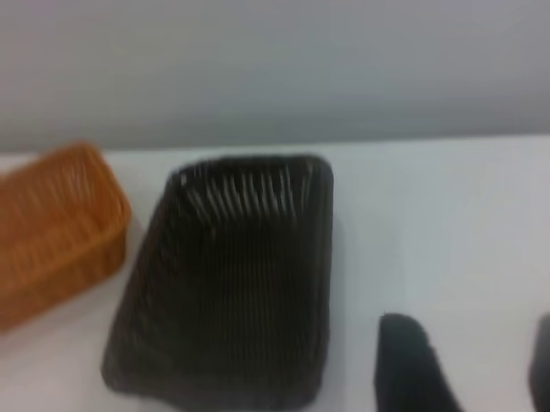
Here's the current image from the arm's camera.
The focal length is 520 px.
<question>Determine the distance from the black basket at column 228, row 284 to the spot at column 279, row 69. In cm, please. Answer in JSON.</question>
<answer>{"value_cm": 32.9}</answer>
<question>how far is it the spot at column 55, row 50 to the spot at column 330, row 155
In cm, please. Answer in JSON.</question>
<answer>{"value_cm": 41.8}</answer>
